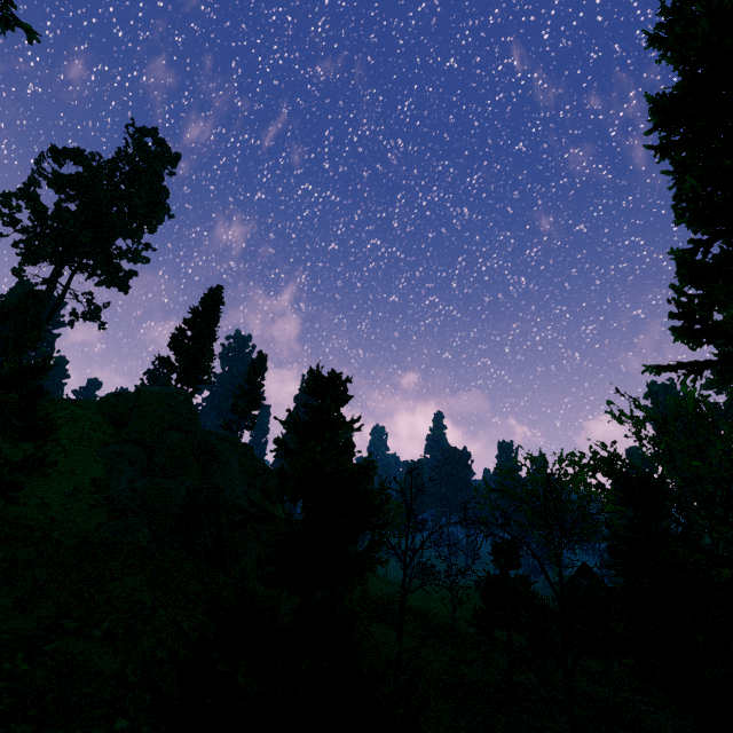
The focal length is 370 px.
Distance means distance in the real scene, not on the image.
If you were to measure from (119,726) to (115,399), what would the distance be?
2481 cm

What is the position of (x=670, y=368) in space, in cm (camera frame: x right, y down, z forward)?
(772, 4, 930)

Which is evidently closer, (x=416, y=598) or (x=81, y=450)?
(x=81, y=450)

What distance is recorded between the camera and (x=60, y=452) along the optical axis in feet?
73.2

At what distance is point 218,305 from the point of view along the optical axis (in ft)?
135

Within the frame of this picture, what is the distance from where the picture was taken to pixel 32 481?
2014 cm

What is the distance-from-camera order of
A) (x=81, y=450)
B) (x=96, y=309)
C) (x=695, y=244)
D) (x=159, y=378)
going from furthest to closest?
(x=159, y=378) > (x=96, y=309) > (x=81, y=450) > (x=695, y=244)

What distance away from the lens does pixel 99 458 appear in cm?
2320

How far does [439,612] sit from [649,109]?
37.4 m

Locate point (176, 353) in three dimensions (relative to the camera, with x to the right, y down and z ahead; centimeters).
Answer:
(-1978, -137, 3825)

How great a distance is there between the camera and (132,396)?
2741 cm

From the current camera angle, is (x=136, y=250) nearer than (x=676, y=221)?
No

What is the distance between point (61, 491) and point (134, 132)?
53.8 metres

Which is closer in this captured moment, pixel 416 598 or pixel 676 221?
pixel 676 221

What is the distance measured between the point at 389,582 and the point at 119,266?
169 feet

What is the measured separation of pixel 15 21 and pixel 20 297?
59.4 ft

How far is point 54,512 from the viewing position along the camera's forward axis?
63.5 feet

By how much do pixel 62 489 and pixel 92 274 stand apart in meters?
34.9

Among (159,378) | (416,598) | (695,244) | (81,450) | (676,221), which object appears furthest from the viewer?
(159,378)

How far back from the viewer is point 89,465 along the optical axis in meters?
22.6

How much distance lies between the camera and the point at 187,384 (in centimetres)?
3853

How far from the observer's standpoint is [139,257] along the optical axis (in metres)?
46.8

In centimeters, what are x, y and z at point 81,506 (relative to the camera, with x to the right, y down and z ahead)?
(-1588, 783, 2045)
